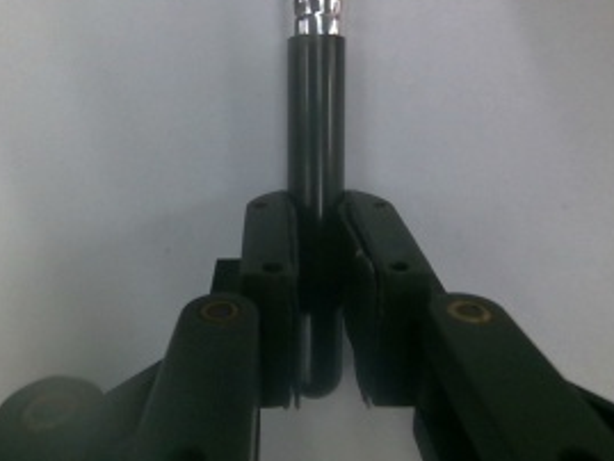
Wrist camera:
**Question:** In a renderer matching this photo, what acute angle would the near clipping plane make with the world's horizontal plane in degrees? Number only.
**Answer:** 7

